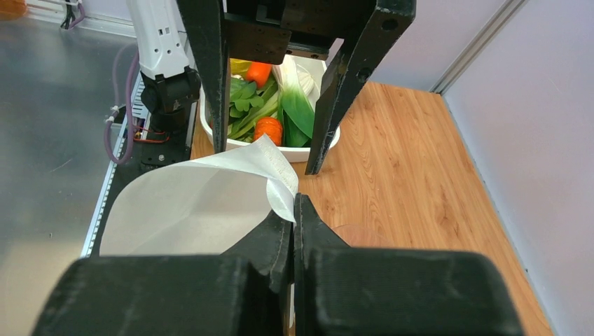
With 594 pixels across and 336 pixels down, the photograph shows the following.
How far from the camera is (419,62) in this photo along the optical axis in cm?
88.6

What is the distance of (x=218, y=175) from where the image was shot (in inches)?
5.86

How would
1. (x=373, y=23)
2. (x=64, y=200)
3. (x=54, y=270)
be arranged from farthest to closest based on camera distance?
(x=64, y=200) → (x=54, y=270) → (x=373, y=23)

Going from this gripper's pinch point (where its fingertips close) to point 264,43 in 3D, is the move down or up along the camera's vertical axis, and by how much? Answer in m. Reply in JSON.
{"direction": "up", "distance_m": 0.098}

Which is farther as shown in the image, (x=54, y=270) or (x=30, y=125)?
(x=30, y=125)

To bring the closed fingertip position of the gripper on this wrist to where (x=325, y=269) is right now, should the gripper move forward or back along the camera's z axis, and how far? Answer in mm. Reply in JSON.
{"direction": "back", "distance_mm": 116}

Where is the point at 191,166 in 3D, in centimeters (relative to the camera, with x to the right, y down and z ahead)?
(-4.8, 0.0, 14.0)

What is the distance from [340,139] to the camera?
2.326ft

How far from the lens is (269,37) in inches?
7.40

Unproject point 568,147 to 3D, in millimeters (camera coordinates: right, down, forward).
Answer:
(560, -39, 607)

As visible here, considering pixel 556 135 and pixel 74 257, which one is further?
pixel 556 135

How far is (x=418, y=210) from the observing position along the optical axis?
2.151ft

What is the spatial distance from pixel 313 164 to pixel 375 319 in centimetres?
18.5

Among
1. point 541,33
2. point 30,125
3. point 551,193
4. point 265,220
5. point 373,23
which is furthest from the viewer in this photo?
point 541,33

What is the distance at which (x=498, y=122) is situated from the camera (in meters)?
0.763

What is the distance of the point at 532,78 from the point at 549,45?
74 millimetres

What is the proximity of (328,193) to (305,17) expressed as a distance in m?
0.475

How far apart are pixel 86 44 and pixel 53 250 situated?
0.464 metres

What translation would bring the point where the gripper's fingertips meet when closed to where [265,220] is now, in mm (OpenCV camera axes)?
(-4, 1, -43)

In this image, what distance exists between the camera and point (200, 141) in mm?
599

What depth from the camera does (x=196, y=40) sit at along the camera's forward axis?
0.152 m

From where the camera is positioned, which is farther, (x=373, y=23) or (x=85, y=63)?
(x=85, y=63)

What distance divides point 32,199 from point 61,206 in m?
0.043

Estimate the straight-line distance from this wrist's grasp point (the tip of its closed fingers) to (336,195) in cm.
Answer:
47.9

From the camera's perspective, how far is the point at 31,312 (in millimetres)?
385

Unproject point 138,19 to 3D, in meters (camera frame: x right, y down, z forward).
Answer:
(-0.217, -0.204, 0.416)

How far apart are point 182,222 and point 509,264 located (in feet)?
2.427
